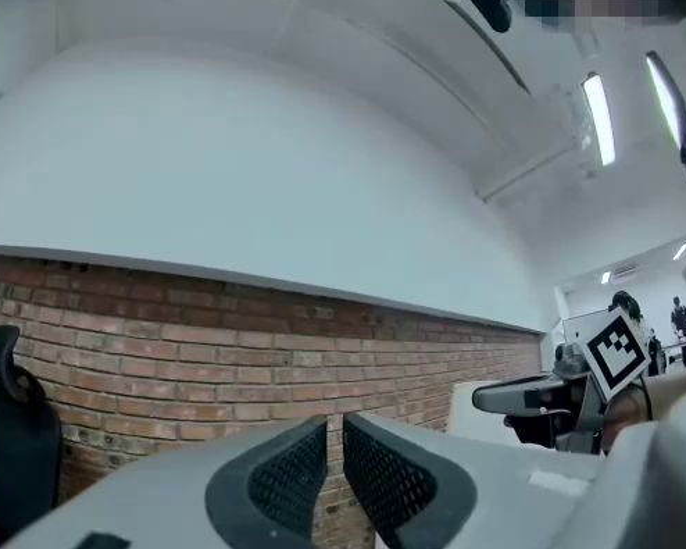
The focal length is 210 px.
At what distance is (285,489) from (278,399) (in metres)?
0.659

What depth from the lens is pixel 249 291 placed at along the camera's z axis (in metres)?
0.700

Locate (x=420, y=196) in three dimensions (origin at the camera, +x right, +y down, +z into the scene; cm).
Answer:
(47.9, -49.6, 127.6)

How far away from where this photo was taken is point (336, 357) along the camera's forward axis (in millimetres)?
767

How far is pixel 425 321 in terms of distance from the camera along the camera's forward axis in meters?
1.097

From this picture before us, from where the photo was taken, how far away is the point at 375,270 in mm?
839

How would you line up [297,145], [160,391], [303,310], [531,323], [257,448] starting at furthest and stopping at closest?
[531,323] > [297,145] > [303,310] > [160,391] > [257,448]

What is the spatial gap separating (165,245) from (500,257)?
2.367 m

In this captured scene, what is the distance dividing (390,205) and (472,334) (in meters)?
1.060

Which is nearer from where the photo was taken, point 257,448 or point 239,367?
point 257,448

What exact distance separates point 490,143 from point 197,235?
274.7 cm

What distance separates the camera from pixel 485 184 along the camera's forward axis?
227.6 centimetres

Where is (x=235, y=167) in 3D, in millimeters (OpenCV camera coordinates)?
(-381, -398, 691)

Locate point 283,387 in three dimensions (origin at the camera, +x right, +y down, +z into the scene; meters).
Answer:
(-0.200, 0.376, 0.629)

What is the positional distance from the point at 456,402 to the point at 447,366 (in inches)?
26.71

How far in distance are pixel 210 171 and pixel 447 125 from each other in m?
2.181

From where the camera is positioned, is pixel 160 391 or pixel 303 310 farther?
pixel 303 310

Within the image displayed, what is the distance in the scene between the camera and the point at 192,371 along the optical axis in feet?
1.677

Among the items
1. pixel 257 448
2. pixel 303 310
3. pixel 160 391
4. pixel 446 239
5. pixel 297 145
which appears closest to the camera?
pixel 257 448

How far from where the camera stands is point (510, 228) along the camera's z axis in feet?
8.008

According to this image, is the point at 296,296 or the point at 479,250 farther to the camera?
the point at 479,250

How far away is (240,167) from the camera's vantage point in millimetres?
704

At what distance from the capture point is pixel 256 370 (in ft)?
1.997
